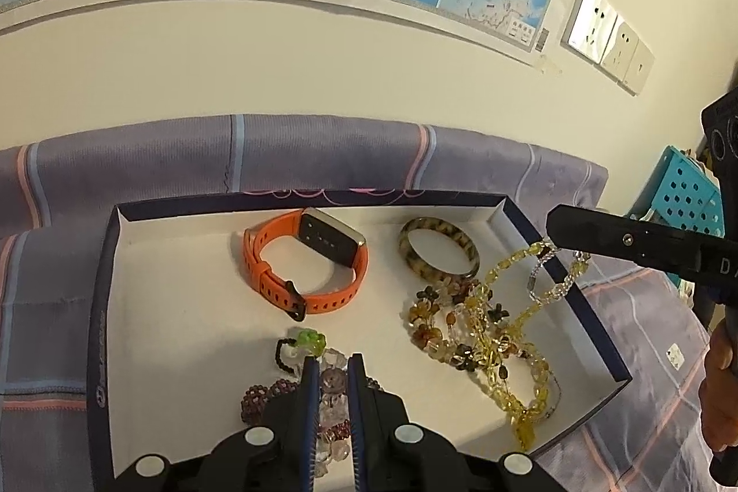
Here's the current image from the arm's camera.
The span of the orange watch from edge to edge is 0.068 m.
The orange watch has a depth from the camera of 0.211 m.
